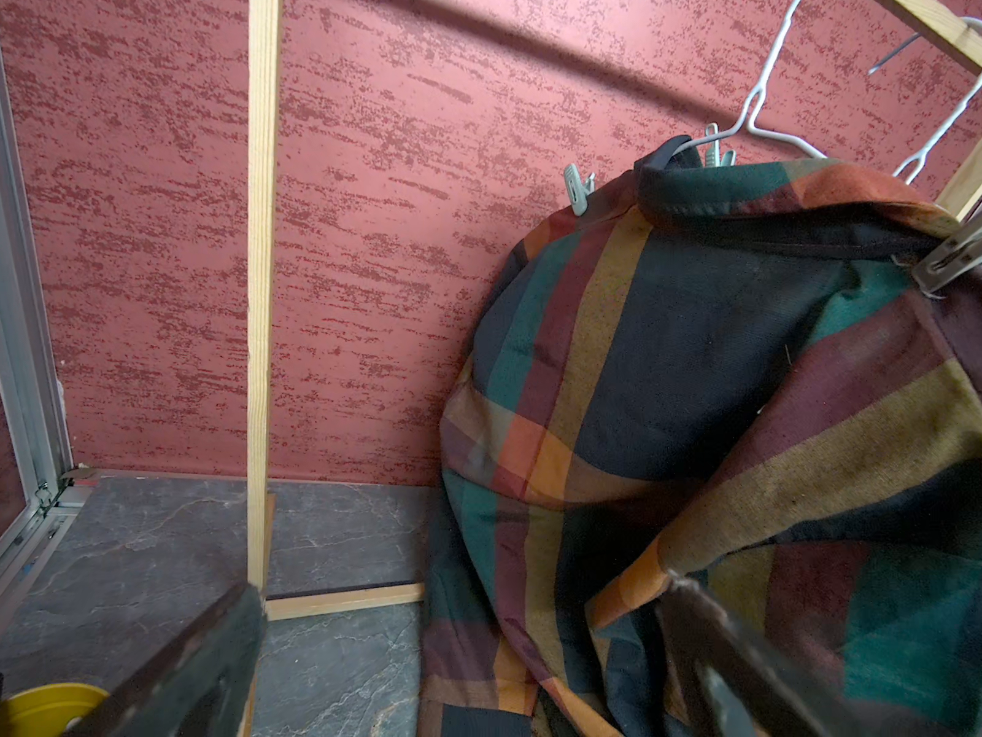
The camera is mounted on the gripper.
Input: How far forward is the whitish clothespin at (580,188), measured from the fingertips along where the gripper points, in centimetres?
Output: 34.5 cm
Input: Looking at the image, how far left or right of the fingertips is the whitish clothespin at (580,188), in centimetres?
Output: 10.8 cm to the right
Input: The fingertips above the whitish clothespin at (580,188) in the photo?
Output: no
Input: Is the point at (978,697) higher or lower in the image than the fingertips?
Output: lower
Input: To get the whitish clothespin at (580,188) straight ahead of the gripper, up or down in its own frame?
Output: up
